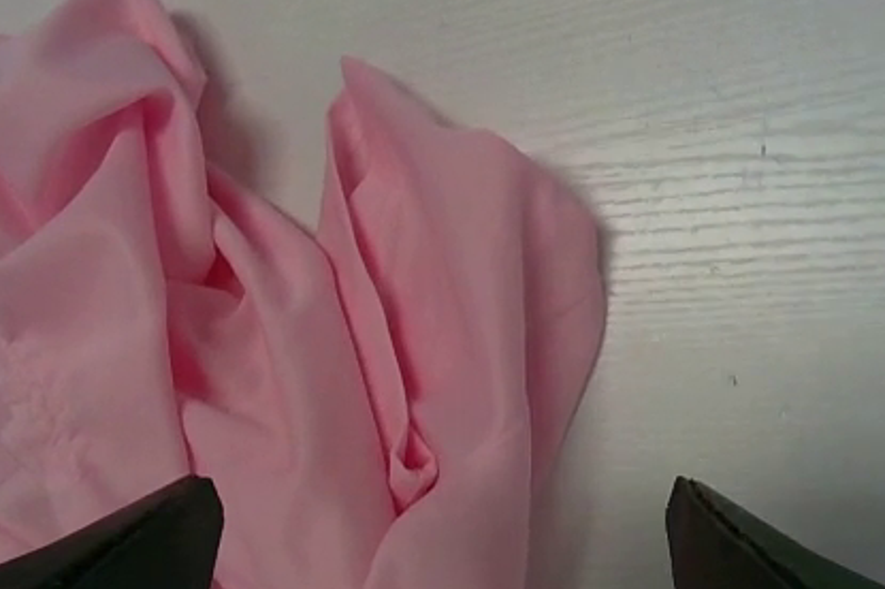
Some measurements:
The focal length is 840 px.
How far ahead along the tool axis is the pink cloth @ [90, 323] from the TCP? 0.106 meters
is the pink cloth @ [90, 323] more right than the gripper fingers No
